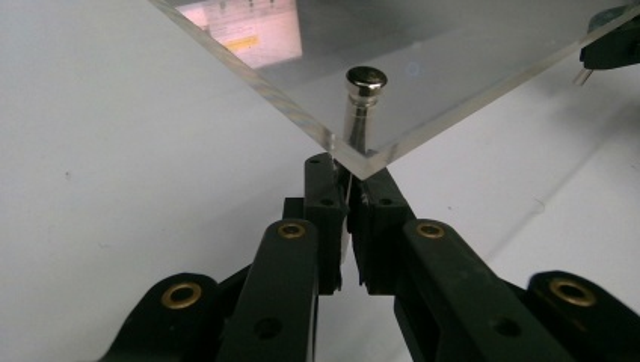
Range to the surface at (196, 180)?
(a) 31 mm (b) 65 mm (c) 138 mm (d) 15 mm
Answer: (c)
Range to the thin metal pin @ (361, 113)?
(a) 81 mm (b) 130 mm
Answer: (a)
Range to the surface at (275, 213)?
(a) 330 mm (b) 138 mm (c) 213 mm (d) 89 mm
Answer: (b)
